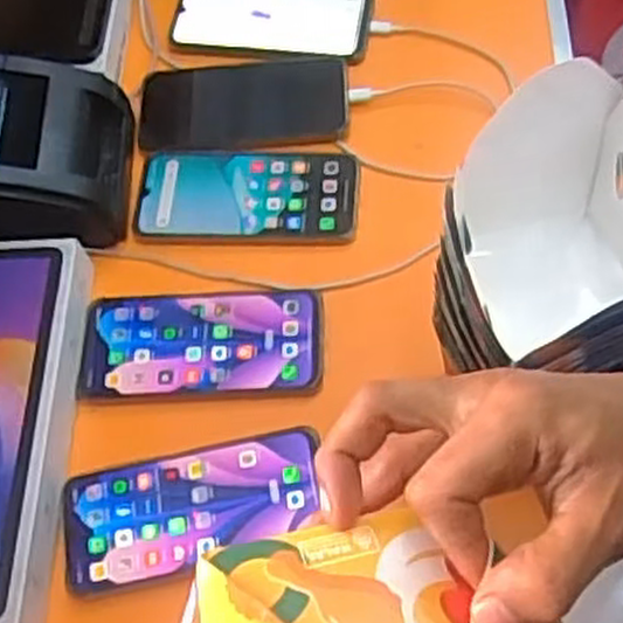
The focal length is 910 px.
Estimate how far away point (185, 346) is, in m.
0.628
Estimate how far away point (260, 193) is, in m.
0.680
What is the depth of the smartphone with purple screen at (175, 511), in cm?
58.5
